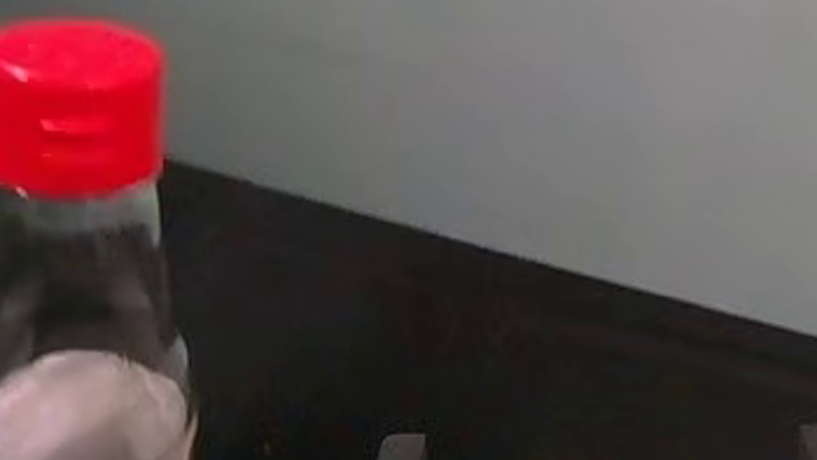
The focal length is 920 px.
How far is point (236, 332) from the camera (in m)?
0.358
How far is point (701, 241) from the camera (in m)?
0.759
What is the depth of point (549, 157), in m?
0.755
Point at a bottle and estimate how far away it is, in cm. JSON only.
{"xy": [66, 416], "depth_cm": 18.4}
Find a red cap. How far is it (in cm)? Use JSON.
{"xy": [71, 89], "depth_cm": 15.4}
